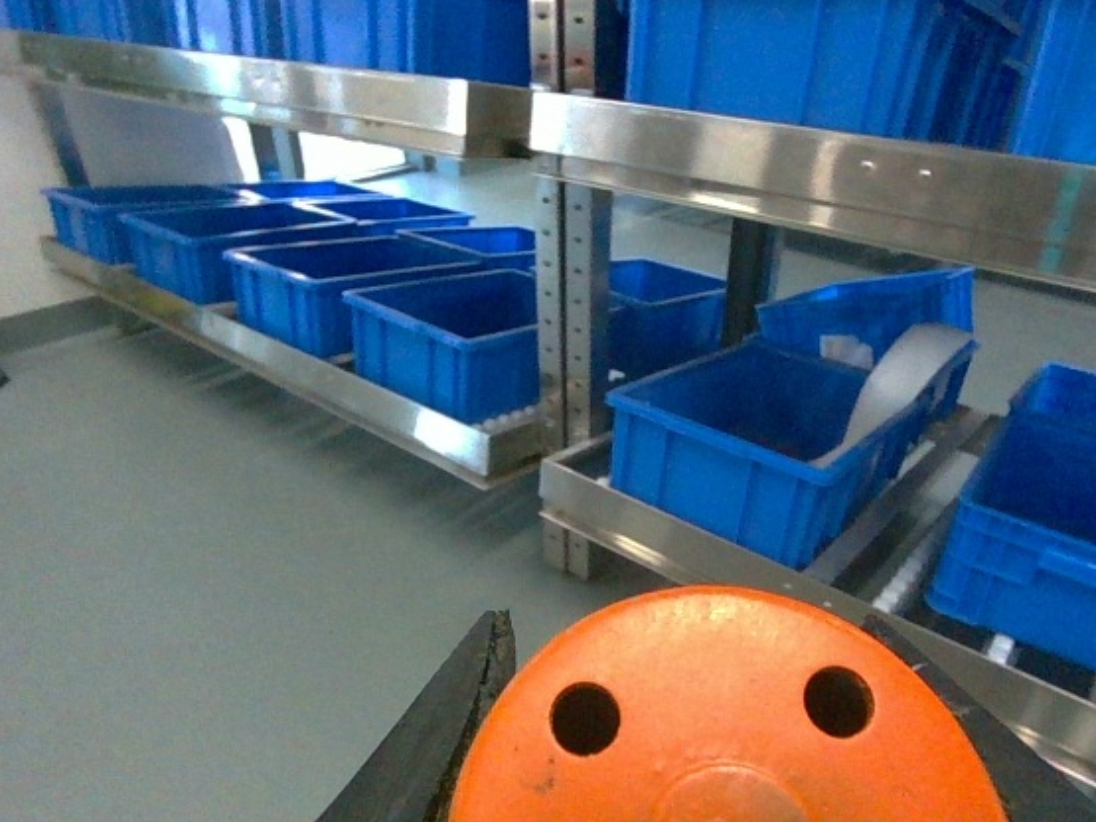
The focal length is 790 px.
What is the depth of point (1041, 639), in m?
0.97
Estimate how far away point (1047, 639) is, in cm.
96.9
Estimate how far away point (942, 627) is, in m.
1.06
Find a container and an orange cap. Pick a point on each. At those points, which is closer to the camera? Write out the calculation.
Container: pixel (451, 342), depth ≈ 133.8 cm
Orange cap: pixel (709, 755), depth ≈ 6.5 cm
Comparison: 6.5 < 133.8
Closer: orange cap
